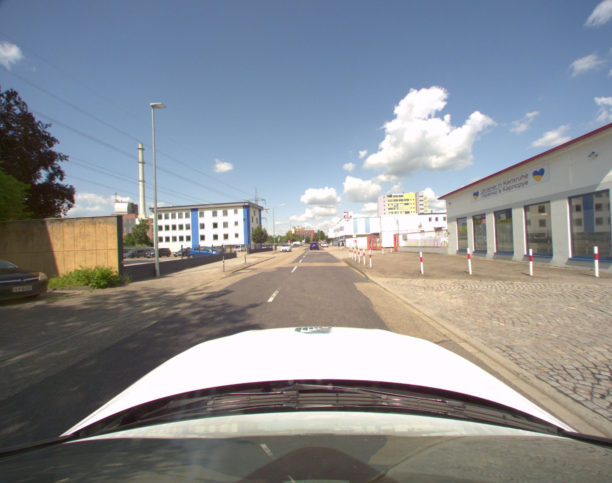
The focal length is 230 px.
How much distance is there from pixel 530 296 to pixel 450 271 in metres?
4.21

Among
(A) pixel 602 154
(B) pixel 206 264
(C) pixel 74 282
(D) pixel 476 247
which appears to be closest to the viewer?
(A) pixel 602 154

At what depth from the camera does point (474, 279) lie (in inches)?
313

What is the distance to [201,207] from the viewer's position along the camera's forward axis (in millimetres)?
58654

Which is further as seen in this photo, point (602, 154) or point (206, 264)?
point (206, 264)

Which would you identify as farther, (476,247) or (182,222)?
(182,222)

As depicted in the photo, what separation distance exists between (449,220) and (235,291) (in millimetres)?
16846

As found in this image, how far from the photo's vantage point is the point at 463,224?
16.0 metres

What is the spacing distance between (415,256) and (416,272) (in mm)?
10043

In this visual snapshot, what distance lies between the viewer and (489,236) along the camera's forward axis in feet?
43.2

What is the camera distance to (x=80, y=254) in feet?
31.4

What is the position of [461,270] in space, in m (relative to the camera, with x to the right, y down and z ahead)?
(6.47, 1.28, 9.83)

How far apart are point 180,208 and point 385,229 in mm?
51238

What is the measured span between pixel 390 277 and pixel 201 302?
7152 mm

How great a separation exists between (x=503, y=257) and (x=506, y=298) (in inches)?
331

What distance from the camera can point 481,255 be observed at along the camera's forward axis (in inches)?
548

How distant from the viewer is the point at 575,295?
5.44 m

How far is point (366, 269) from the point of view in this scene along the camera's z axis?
1209 centimetres

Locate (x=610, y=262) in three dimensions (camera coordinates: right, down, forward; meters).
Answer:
(9.64, 0.70, 7.36)

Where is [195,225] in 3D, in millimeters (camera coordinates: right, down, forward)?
(-29978, -3818, 59895)

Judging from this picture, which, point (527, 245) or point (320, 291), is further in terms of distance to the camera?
point (527, 245)

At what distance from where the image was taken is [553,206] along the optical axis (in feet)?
30.0

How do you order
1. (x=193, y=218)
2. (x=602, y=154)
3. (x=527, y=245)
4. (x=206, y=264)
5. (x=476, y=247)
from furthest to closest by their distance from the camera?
1. (x=193, y=218)
2. (x=206, y=264)
3. (x=476, y=247)
4. (x=527, y=245)
5. (x=602, y=154)
